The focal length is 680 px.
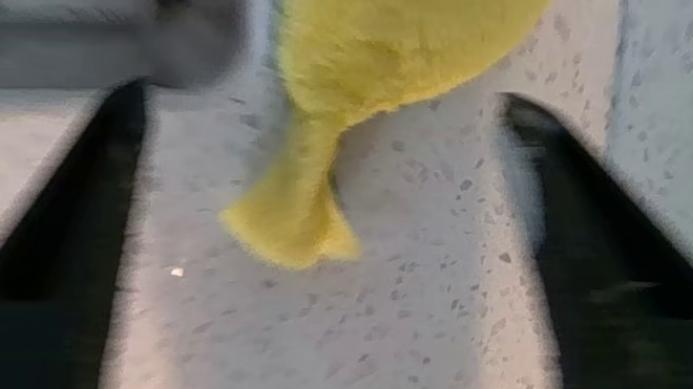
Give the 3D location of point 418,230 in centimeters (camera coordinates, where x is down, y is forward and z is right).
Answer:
(0.9, 18.8, 1.8)

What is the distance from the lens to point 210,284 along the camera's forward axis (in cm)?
17.3

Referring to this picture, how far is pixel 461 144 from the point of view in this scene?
187mm

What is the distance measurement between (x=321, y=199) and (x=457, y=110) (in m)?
0.047

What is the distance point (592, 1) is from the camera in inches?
7.26

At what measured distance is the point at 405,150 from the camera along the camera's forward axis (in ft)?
0.602

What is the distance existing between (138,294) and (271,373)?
0.137 feet

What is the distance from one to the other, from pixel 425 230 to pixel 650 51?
7.4 centimetres

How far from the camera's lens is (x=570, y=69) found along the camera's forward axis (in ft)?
0.617

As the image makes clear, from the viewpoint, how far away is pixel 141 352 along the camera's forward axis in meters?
0.172

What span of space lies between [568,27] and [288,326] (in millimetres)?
109

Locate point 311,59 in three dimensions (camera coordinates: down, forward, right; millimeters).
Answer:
(-32, 158, -9)

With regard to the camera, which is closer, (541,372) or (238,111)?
(238,111)

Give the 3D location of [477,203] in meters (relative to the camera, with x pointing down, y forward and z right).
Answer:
(0.002, 0.191, 0.035)

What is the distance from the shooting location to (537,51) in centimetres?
18.4

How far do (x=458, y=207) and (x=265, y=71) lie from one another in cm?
6.5

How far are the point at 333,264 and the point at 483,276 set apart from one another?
4.3cm

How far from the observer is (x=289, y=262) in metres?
0.169

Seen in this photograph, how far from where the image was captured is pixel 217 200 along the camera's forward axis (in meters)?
0.169
